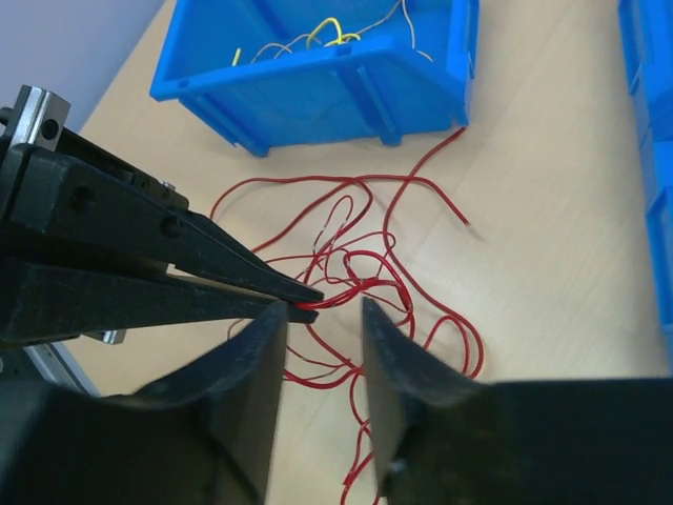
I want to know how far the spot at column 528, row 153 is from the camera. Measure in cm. 30.3 centimetres
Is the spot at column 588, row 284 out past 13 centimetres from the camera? yes
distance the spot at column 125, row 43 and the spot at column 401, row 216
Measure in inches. 20.4 inches
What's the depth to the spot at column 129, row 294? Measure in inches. 5.6 inches
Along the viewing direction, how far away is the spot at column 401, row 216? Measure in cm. 33.1 centimetres
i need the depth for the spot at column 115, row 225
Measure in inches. 5.2 inches
